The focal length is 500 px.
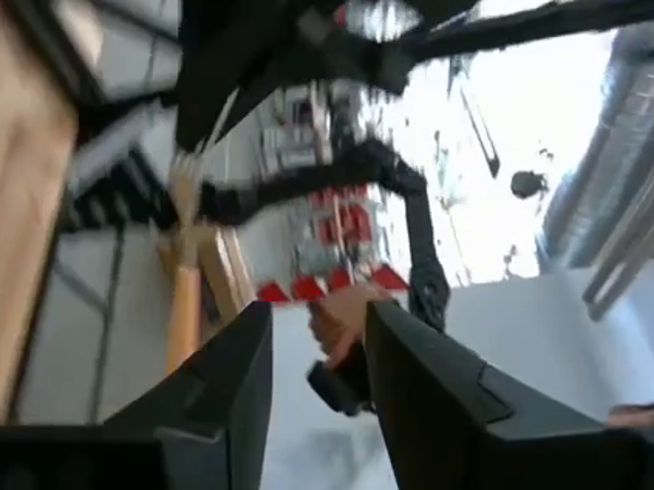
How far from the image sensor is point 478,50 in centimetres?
61.1

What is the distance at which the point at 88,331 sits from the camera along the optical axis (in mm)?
2241

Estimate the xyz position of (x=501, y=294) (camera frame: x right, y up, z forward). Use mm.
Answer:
(1156, -330, 3472)

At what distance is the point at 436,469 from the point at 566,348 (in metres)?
3.477

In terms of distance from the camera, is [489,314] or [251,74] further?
[489,314]

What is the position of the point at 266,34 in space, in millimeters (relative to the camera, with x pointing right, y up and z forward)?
(-27, 92, 216)

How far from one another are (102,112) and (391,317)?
2.184ft

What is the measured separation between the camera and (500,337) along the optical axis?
3297 millimetres

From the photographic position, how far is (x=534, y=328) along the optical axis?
129.52 inches

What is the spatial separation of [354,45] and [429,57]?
402mm

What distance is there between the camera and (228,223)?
876 mm

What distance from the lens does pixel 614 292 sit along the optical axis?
122.56 inches

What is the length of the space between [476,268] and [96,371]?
272.9 cm

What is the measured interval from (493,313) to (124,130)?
3.126 metres

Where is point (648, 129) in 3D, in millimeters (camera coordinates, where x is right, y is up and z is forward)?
(1769, 644, 2915)

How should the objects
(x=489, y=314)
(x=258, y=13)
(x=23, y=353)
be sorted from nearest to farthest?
(x=258, y=13), (x=23, y=353), (x=489, y=314)

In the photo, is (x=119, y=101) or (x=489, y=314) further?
(x=489, y=314)

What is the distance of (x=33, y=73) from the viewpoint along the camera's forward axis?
1.823ft

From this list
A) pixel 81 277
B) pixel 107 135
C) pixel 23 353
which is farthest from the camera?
pixel 81 277

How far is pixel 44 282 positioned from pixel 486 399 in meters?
0.563

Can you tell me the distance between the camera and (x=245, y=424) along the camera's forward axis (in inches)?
2.59

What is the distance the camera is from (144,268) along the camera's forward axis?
2894 millimetres
